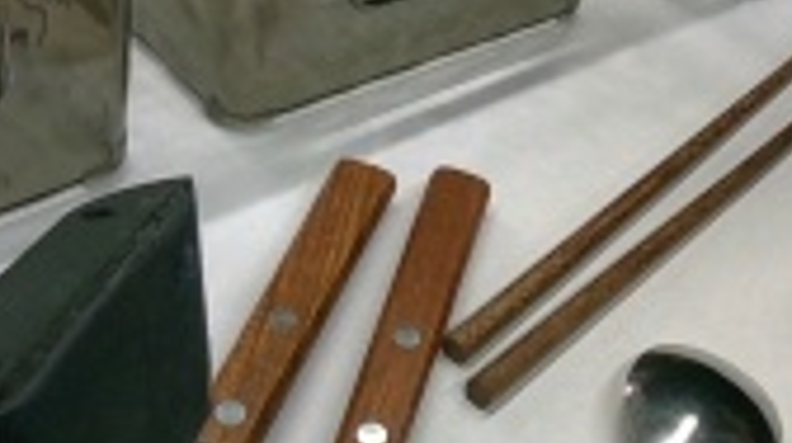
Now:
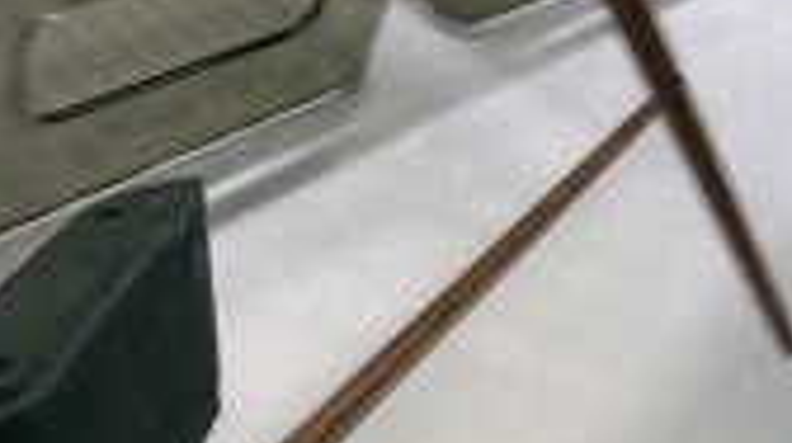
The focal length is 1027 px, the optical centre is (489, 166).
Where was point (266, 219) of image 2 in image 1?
[514, 105]
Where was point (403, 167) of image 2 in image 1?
[616, 78]
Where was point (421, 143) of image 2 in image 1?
[629, 62]
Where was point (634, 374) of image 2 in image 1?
out of view
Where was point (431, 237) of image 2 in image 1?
[646, 128]
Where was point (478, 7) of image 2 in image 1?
out of view
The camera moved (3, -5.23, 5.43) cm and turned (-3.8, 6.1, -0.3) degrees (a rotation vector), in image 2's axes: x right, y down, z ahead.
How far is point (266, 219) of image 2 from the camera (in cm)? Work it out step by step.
In image 1: (514, 105)
Lens distortion: small
Without the rotation = (514, 105) rotated by (3.8, -6.1, 0.3) degrees = (405, 36)
Parallax in y = 36 - 219 = -183 px
Pixels from centre = 36 - 166 = -130 px
Depth = (focal length * move down - pixels from centre * move ahead) / parallax = (1027 * (-5.23) - (-130) * 5.43) / (-183) = (-5371.21 - (-705.9)) / (-183) = -4665.31 / (-183) = 25.5 cm
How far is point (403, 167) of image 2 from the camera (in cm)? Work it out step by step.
In image 1: (616, 78)
Lens distortion: small
Without the rotation = (616, 78) rotated by (3.8, -6.1, 0.3) degrees = (507, 10)
Parallax in y = 10 - 167 = -157 px
Pixels from centre = 10 - 166 = -156 px
Depth = (focal length * move down - pixels from centre * move ahead) / parallax = (1027 * (-5.23) - (-156) * 5.43) / (-157) = (-5371.21 - (-847.08)) / (-157) = -4524.13 / (-157) = 28.8 cm
